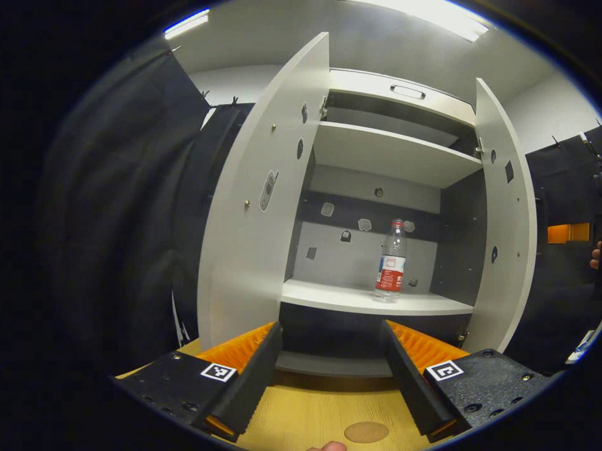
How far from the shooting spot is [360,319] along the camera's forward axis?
0.573 metres

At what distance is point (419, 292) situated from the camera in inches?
22.80

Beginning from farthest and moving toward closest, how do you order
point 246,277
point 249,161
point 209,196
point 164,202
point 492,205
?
point 209,196
point 164,202
point 492,205
point 246,277
point 249,161

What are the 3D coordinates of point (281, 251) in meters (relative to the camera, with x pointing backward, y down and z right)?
(-0.332, 0.049, -0.033)

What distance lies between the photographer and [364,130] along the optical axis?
0.420 metres

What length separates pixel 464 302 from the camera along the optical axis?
0.358 m

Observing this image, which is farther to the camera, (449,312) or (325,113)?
(325,113)

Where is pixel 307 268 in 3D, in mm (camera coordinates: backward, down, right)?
(-646, 160, 19)

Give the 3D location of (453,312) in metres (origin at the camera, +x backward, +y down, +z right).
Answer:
(-0.327, 0.238, 0.347)

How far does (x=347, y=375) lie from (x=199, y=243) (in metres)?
0.836

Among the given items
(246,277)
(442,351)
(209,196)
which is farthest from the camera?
(209,196)

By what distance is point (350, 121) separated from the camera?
0.593m

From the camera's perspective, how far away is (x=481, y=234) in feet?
1.168

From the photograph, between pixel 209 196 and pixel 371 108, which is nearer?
pixel 371 108

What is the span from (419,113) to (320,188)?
436 mm

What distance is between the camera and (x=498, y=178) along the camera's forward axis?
29.0 cm

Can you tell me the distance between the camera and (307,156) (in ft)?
1.282

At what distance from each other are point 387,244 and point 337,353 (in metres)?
0.367

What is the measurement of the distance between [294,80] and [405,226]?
599 millimetres

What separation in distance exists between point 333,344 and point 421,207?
0.599 meters

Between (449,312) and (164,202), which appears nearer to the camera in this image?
(449,312)

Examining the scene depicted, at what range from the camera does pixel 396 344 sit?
0.315 ft

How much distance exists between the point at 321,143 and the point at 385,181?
280 mm
